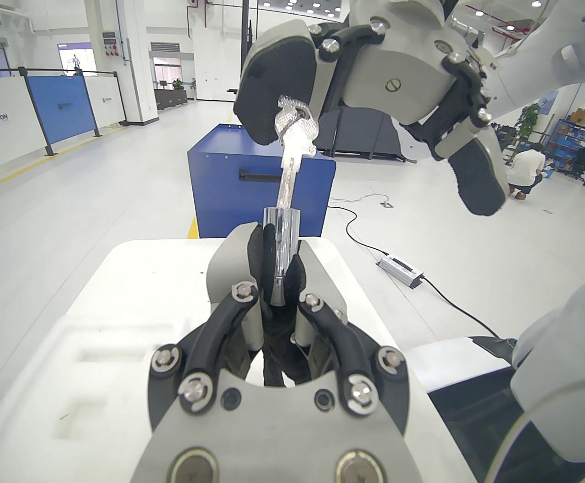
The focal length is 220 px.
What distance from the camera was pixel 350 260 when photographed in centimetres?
161.3

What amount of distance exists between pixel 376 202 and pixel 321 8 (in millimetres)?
5316

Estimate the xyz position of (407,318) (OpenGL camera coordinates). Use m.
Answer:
(0.717, -0.408, -1.202)

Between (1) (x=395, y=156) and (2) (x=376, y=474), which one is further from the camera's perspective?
(1) (x=395, y=156)

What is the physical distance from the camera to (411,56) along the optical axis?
0.11 meters

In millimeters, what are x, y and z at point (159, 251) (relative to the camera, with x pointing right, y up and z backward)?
(-308, -17, -556)

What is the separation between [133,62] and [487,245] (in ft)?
22.40

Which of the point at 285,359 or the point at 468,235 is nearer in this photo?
the point at 285,359

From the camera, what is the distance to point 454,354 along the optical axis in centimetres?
66.2

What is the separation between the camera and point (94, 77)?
3824 millimetres

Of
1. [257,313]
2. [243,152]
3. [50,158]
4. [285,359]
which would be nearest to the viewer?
[257,313]

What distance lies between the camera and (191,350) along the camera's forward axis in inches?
2.77

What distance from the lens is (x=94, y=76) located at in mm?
3847

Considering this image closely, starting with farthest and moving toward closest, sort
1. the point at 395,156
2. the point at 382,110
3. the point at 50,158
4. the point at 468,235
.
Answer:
the point at 395,156, the point at 50,158, the point at 468,235, the point at 382,110

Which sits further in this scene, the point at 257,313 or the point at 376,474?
the point at 257,313

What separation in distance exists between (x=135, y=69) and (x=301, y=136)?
6602 mm

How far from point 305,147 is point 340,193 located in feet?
8.93

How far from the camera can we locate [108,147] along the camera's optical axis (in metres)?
3.54

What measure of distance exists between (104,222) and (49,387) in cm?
184.4

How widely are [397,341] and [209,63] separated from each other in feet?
24.38

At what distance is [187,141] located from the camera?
4211mm

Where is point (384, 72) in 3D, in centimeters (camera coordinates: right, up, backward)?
(6.0, 9.8, -11.9)

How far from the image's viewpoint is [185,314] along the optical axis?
16.21 inches
